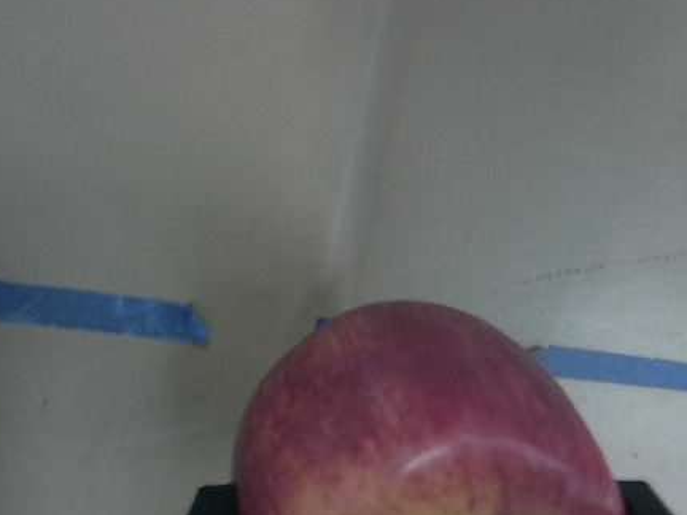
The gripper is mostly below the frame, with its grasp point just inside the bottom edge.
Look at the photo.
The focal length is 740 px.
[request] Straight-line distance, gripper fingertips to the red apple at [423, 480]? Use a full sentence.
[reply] The separation between the fingertips and the red apple at [423, 480] measures 1.1 inches.
